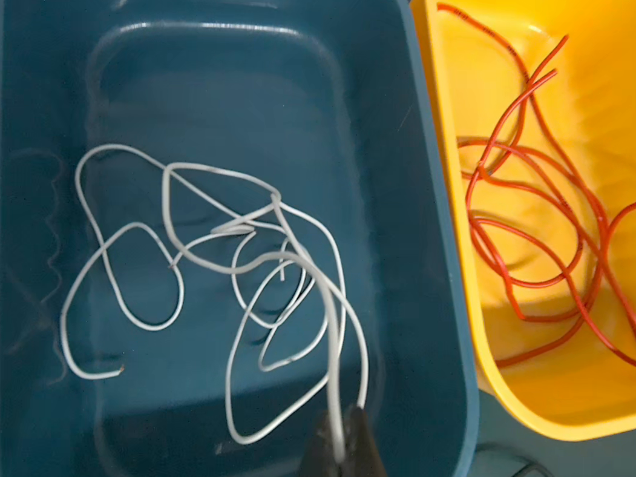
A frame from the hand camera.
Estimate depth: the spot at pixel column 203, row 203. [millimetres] 207 mm
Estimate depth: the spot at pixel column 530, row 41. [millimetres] 275 mm
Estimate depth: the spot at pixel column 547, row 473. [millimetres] 240 mm
